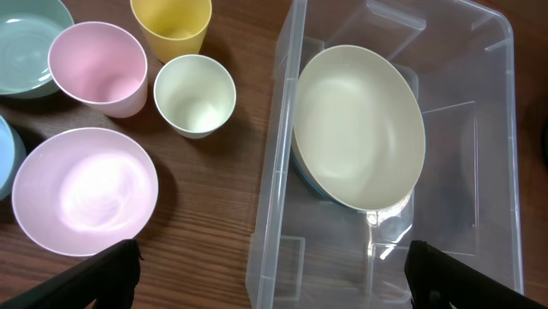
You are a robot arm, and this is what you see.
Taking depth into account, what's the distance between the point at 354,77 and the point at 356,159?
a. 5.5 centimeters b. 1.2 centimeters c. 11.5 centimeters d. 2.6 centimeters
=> c. 11.5 centimeters
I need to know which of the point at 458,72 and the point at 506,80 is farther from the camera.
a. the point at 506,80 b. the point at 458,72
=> b. the point at 458,72
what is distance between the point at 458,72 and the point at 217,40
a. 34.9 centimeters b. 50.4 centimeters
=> a. 34.9 centimeters
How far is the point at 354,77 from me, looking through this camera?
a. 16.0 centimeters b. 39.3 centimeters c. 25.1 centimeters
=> b. 39.3 centimeters
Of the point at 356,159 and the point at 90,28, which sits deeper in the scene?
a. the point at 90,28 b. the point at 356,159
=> b. the point at 356,159
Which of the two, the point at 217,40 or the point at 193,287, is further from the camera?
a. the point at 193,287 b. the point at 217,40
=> b. the point at 217,40
